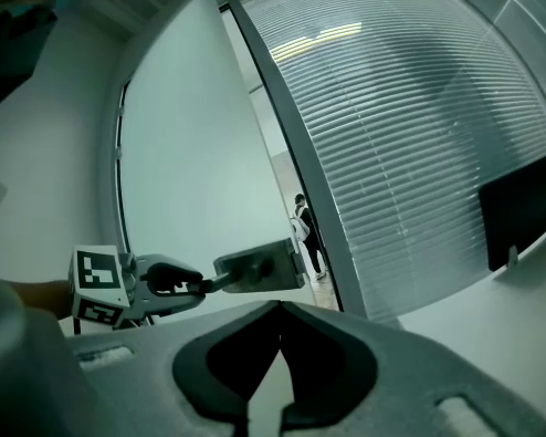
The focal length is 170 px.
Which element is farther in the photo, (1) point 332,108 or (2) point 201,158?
(2) point 201,158

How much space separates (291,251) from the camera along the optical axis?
25.1 centimetres

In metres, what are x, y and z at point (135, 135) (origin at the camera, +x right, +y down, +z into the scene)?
(-0.699, -0.411, 0.659)

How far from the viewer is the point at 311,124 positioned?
1.314 ft

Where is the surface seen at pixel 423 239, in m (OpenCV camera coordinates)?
(0.370, 0.054, 0.320)

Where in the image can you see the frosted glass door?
(187,144)

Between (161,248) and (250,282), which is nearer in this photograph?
(250,282)

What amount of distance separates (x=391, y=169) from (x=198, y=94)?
2.339 ft

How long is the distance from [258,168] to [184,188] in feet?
0.953

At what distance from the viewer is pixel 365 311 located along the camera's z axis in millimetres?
366

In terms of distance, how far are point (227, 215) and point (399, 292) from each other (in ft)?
1.722

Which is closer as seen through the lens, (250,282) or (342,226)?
(250,282)

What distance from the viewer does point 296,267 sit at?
0.250m

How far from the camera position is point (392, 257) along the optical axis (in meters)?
0.347

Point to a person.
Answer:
[306, 229]

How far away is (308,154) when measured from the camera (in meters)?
0.402

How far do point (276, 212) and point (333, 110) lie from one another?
320 millimetres

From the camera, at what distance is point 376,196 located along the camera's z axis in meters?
0.359

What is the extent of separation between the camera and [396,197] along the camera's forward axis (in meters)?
0.343
